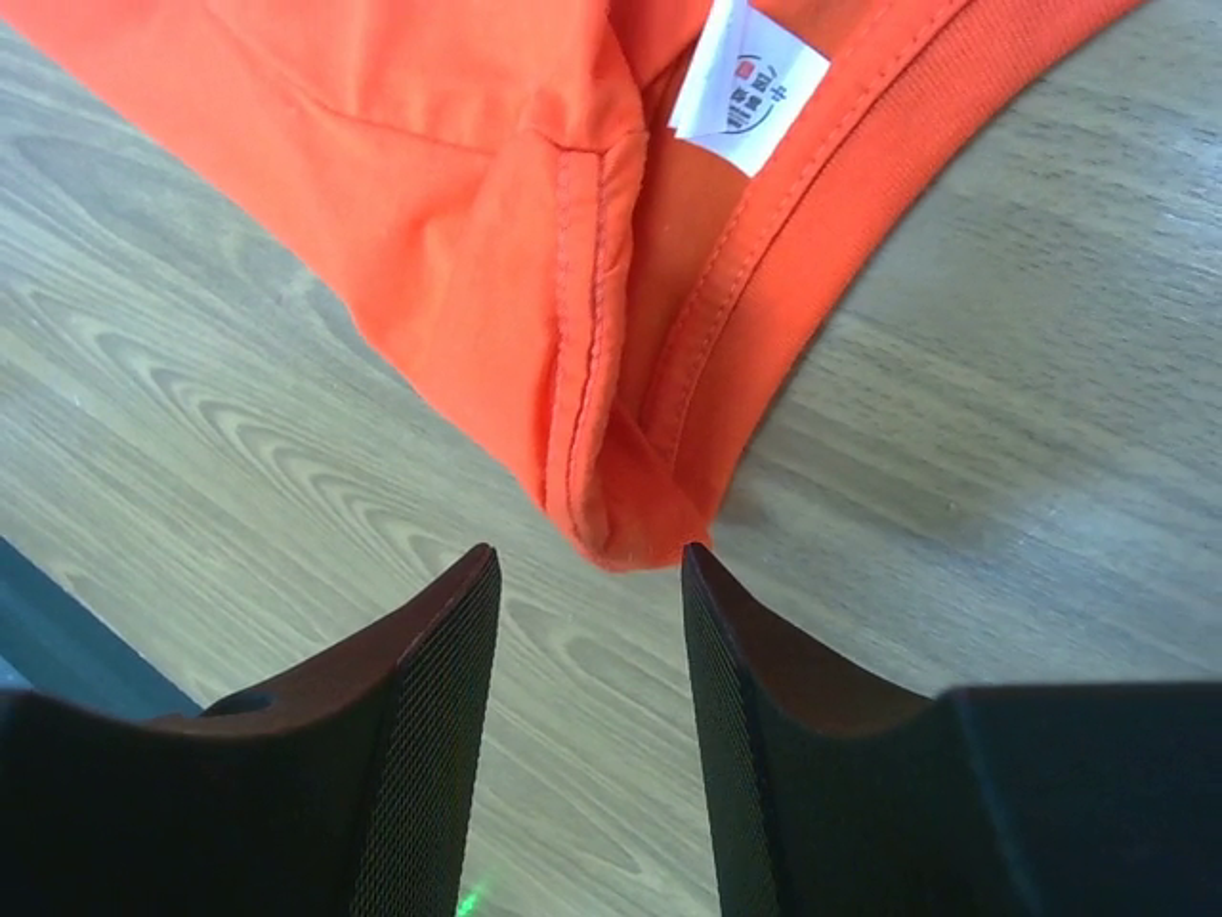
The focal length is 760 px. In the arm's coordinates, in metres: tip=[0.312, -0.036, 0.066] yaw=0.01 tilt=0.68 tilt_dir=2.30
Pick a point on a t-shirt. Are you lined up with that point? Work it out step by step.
T-shirt: at (583, 285)
Going straight down, the gripper lands at: (650, 508)
Gap right in the image ≈ -0.008 m
Gap up in the image ≈ 0.050 m
Image right, in the arm's axes = (cos(yaw), sin(yaw)) = (cos(0.01), sin(0.01)) = (1.000, 0.010)
Image up, in the arm's axes = (-sin(yaw), cos(yaw)) = (-0.010, 1.000)
Move = gap right * image right + gap up * image up = -0.008 * (1.000, 0.010) + 0.050 * (-0.010, 1.000) = (-0.009, 0.050) m
Goal = tip + move = (0.312, -0.036) + (-0.009, 0.050) = (0.303, 0.014) m
Distance to move = sqrt((-0.009)^2 + 0.050^2) = 0.051 m
Lined up (within 0.02 m)? 0.051 >= 0.02, so no
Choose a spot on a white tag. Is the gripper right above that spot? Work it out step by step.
White tag: at (753, 75)
Going straight down, the gripper lands at: (650, 508)
Gap right in the image ≈ 0.016 m
Gap up in the image ≈ 0.088 m
Image right, in the arm's axes = (cos(yaw), sin(yaw)) = (cos(0.01), sin(0.01)) = (1.000, 0.010)
Image up, in the arm's axes = (-sin(yaw), cos(yaw)) = (-0.010, 1.000)
Move = gap right * image right + gap up * image up = 0.016 * (1.000, 0.010) + 0.088 * (-0.010, 1.000) = (0.015, 0.088) m
Goal = tip + move = (0.312, -0.036) + (0.015, 0.088) = (0.327, 0.052) m
Distance to move = sqrt(0.015^2 + 0.088^2) = 0.089 m
Lined up (within 0.02 m)? 0.089 >= 0.02, so no
